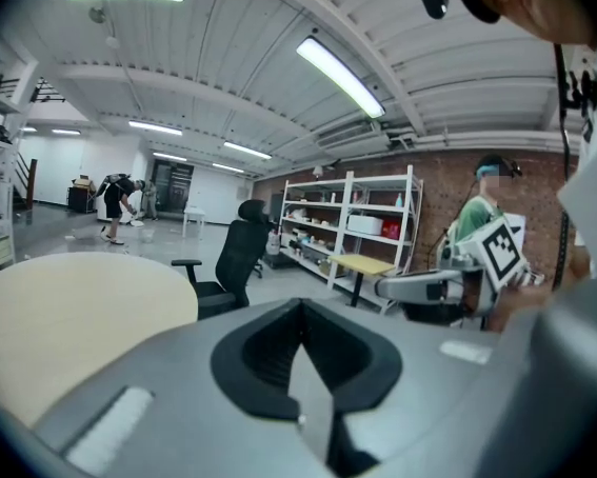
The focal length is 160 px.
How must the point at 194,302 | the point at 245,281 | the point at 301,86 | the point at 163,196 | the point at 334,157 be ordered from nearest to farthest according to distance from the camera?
the point at 194,302 < the point at 245,281 < the point at 301,86 < the point at 334,157 < the point at 163,196

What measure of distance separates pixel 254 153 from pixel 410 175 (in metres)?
3.157

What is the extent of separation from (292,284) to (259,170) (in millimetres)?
4484

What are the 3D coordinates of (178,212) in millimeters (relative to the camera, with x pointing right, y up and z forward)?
(-4251, 865, 4767)

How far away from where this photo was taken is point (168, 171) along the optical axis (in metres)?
4.227

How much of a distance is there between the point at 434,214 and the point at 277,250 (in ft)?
9.471

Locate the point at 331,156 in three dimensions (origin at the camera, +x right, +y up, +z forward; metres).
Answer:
(0.803, 1.989, 3.493)

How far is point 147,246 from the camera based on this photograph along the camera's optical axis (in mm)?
2416

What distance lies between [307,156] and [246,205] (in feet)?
11.923

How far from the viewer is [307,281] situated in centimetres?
269.1

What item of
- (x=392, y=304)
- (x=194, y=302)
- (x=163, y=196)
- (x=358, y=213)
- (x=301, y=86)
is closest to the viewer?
(x=194, y=302)

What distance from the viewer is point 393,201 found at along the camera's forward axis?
2357mm

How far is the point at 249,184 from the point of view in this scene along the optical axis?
5617 mm

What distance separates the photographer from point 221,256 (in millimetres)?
1199

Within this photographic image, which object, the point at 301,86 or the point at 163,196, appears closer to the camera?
the point at 301,86

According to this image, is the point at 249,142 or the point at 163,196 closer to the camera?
the point at 249,142

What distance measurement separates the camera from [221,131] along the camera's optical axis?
295.7 cm

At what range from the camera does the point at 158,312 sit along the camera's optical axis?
0.401m

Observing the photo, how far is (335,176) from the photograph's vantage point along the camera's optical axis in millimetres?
3323

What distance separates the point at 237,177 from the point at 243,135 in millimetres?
2397

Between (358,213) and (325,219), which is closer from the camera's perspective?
(358,213)

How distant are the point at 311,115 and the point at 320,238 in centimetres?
245.9

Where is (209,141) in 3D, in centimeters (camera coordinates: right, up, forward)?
(-232.6, 247.7, 331.4)
